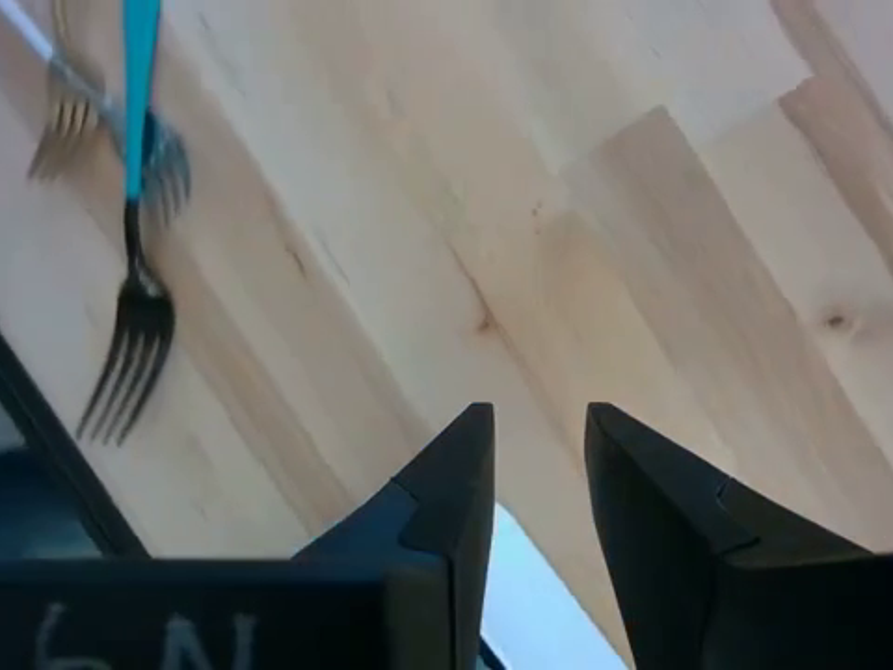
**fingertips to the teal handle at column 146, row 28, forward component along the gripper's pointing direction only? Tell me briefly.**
Approx. 158 millimeters.

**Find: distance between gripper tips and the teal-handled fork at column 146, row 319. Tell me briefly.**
Roughly 205 millimeters.

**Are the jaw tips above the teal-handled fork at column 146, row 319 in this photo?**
No.

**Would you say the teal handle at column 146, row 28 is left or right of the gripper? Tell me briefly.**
left

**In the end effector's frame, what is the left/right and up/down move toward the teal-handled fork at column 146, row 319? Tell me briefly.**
Shift 152 millimeters left and 24 millimeters down.

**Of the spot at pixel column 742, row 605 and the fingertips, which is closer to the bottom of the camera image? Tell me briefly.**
The spot at pixel column 742, row 605 is nearer the bottom of the camera image than the fingertips.

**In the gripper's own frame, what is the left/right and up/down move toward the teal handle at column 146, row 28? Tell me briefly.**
It's 143 millimeters left and 84 millimeters up.

